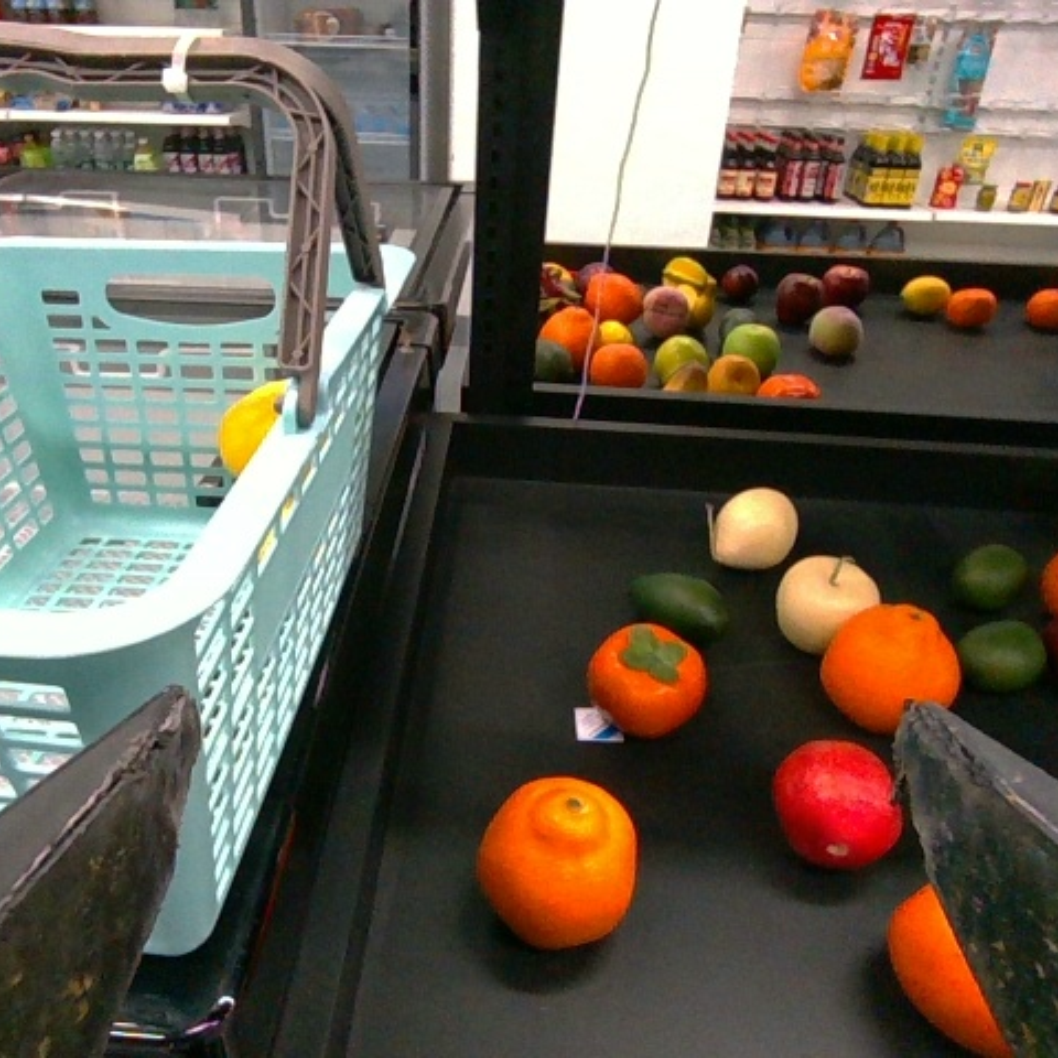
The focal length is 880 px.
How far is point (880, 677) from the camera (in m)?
0.643
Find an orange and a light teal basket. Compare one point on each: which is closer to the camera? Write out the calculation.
Orange: at (556, 862), depth ≈ 47.3 cm
Light teal basket: at (9, 574), depth ≈ 53.5 cm
Compare the depths: 47.3 < 53.5
Closer to the camera: orange
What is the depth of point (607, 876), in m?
0.477
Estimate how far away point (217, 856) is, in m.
0.314
